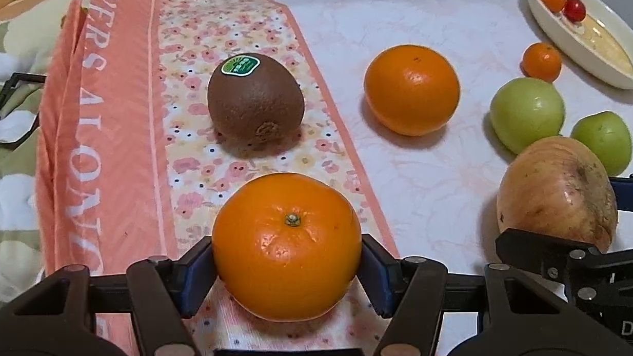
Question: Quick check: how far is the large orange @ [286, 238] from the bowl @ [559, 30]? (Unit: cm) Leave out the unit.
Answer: 35.6

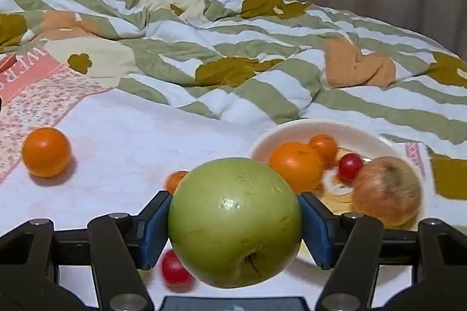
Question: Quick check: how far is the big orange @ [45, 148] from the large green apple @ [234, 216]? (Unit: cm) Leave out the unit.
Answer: 31.0

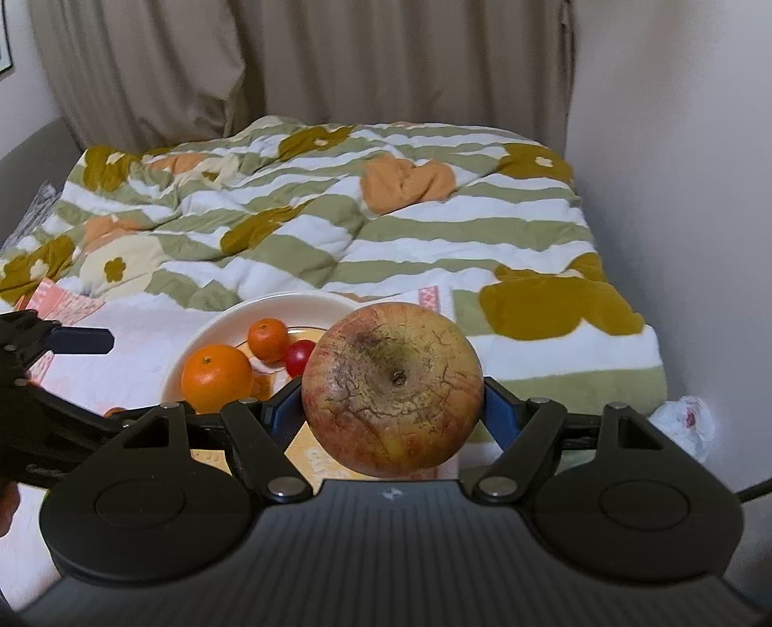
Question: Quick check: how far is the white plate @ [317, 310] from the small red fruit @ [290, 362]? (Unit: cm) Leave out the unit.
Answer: 5.3

